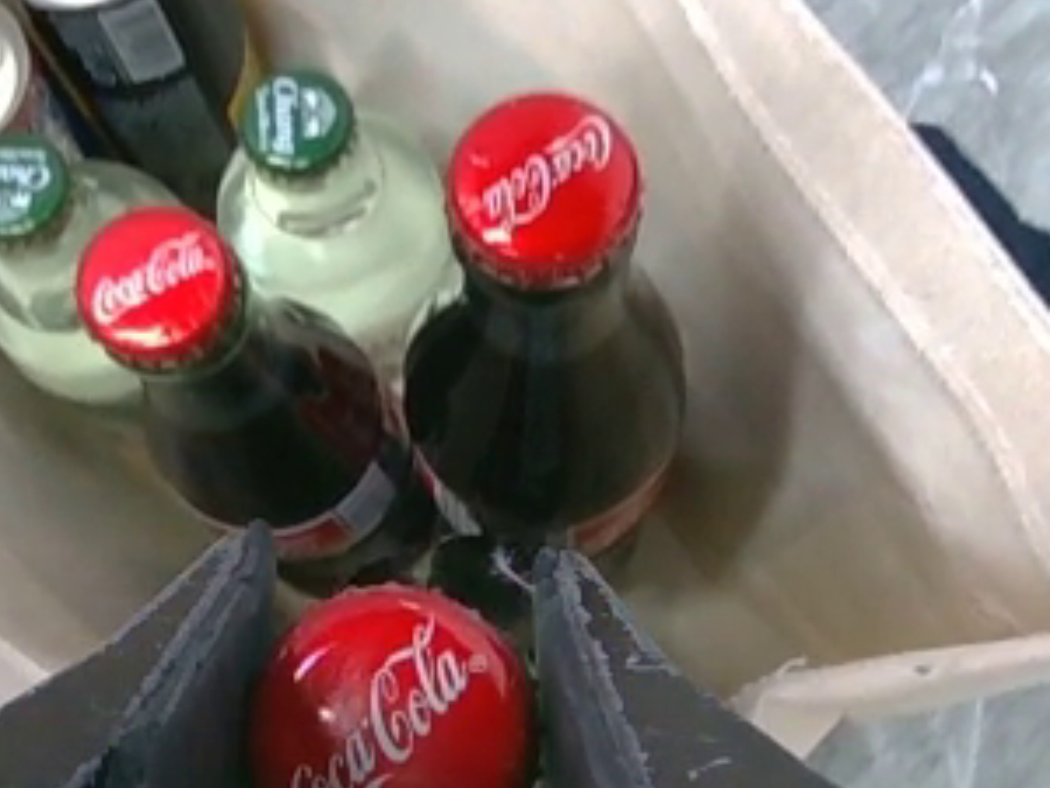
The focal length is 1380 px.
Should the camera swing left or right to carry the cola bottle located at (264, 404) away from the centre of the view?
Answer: right
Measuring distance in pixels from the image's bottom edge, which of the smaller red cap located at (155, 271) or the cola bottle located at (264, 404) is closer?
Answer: the cola bottle
